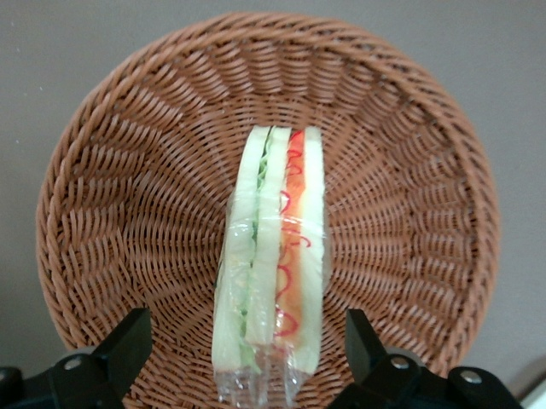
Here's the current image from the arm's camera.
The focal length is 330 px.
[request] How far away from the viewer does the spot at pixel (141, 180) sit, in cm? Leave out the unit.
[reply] 24.4
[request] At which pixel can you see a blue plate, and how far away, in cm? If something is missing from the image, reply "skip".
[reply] skip
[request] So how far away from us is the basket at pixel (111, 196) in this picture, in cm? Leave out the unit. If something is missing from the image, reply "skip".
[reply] 23.2
